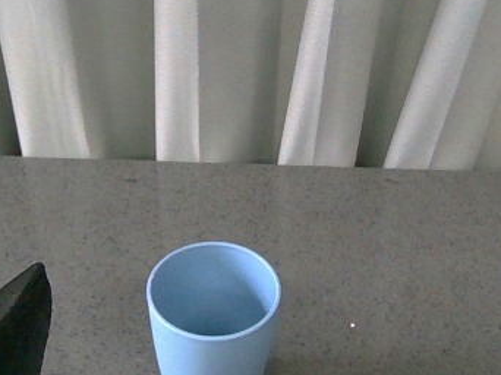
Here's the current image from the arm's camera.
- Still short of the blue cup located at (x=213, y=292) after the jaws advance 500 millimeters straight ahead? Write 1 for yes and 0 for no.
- 0
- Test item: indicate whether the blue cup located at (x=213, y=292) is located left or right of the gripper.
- left
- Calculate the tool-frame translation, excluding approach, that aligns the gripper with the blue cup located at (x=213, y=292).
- left by 22 millimeters, then down by 201 millimeters
